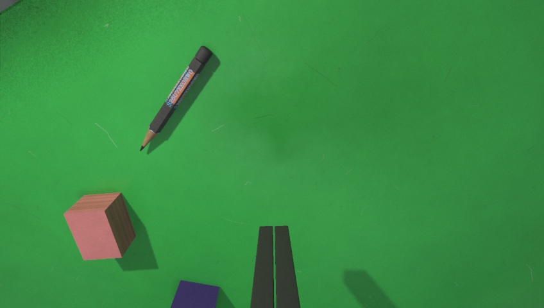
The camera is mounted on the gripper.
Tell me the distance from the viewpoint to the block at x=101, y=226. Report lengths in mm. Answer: Approximately 218 mm.
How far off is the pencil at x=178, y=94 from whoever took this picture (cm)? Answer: Approximately 19.7 cm.
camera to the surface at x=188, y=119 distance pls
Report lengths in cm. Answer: Approximately 21.1 cm.
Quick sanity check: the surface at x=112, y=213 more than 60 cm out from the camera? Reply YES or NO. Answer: NO.
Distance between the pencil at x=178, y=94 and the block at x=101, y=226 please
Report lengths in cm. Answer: Approximately 11.0 cm.
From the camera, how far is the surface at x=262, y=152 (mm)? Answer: Approximately 220 mm.
